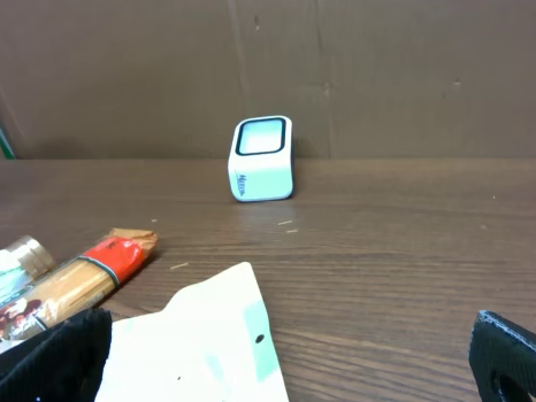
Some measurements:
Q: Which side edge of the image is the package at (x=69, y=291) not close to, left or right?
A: right
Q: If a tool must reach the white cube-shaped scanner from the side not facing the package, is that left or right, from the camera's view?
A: right
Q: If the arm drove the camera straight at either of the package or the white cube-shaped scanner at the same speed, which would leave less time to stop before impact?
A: the package
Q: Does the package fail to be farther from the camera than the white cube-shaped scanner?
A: yes
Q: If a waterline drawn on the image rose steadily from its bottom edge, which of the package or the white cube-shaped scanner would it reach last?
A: the white cube-shaped scanner
